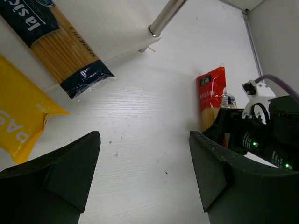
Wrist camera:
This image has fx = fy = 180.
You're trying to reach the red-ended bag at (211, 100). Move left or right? Right, no doubt.
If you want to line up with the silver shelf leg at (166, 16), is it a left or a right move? Pretty sure it's right.
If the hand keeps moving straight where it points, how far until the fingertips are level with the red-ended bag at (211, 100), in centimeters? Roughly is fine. Around 23cm forward.
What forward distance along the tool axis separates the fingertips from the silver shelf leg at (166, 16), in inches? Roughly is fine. That'd be 11in.
